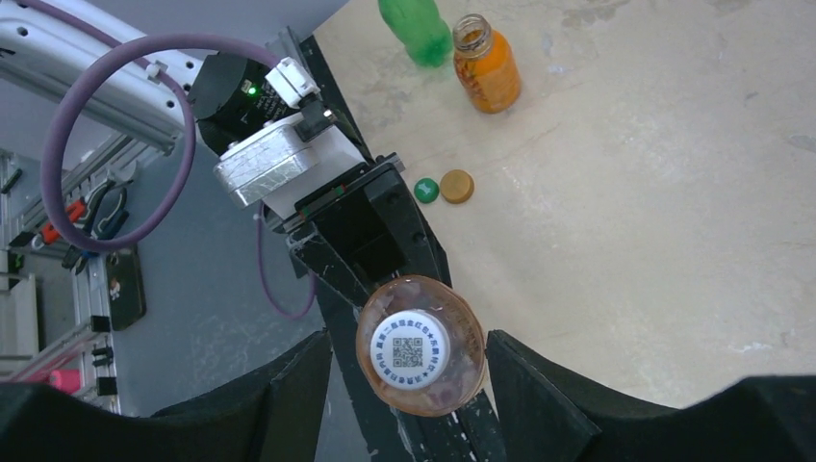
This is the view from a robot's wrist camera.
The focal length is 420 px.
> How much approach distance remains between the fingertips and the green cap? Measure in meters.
About 0.332 metres
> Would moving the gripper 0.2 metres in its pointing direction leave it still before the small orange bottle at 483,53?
Yes
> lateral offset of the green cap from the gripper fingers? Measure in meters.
Right by 0.021 metres
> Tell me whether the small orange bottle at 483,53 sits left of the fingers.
No
